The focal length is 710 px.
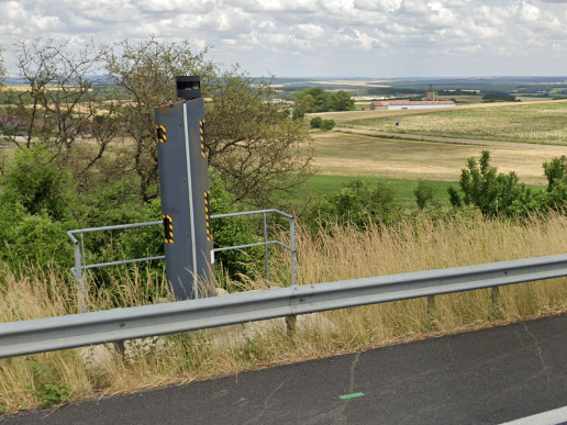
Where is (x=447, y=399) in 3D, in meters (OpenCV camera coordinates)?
(1.05, 1.20, 4.52)

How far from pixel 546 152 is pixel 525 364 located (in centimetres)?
6705

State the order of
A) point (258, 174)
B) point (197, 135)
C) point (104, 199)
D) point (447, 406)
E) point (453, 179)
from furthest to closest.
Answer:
point (453, 179)
point (258, 174)
point (104, 199)
point (197, 135)
point (447, 406)

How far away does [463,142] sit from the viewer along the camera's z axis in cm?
7960

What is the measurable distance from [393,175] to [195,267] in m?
49.8

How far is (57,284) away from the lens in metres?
7.47

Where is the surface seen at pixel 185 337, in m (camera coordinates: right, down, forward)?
(-0.74, 0.95, 5.32)

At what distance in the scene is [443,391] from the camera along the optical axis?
15.2 feet

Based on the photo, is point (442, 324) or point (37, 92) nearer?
point (442, 324)

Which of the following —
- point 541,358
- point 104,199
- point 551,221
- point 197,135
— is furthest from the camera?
point 104,199

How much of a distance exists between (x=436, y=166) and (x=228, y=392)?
57694mm

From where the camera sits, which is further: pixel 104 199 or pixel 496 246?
pixel 104 199

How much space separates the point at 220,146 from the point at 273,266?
12884mm

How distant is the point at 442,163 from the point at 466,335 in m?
58.3

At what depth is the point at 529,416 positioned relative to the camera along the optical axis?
426cm

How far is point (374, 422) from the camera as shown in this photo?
4202 millimetres

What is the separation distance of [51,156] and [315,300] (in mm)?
9087

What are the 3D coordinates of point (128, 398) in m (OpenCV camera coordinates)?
(-1.02, 1.22, 4.61)

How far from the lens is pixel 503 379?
4.86 m

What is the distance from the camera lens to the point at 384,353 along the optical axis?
542cm

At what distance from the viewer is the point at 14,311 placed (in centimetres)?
567

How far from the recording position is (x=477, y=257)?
746cm

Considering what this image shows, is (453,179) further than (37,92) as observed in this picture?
Yes
